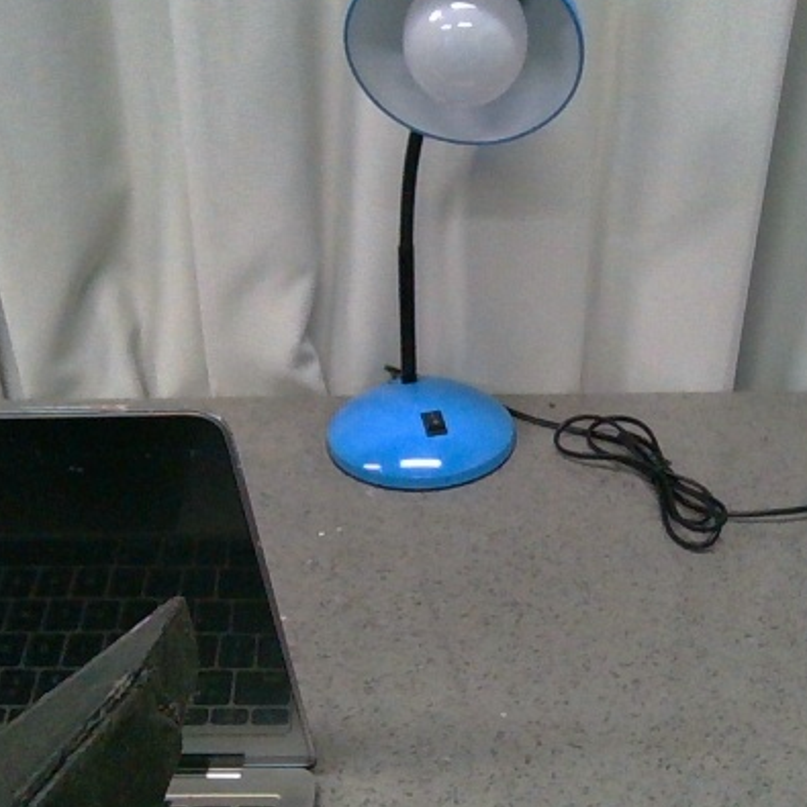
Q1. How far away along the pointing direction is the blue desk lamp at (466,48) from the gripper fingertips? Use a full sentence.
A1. Along the tool axis, the blue desk lamp at (466,48) sits beyond the tool tip by 13.2 in.

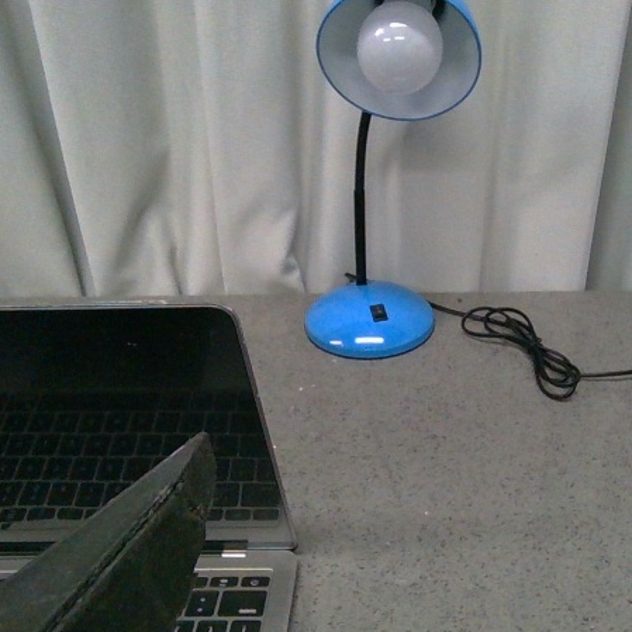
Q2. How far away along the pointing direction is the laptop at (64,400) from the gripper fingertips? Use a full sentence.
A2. Along the tool axis, the laptop at (64,400) sits beyond the tool tip by 4.9 in.

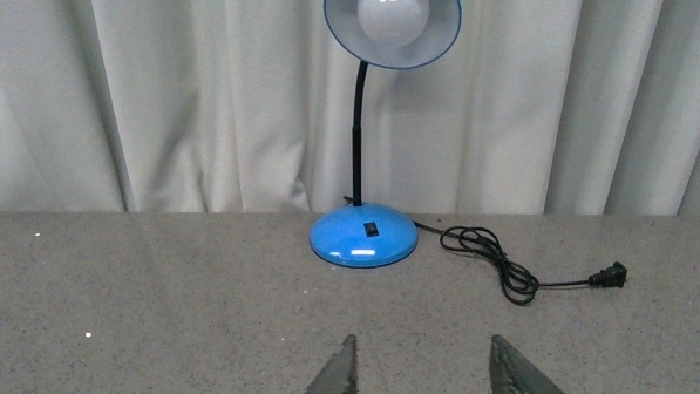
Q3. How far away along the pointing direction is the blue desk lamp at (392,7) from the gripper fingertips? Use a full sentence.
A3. Along the tool axis, the blue desk lamp at (392,7) sits beyond the tool tip by 13.3 in.

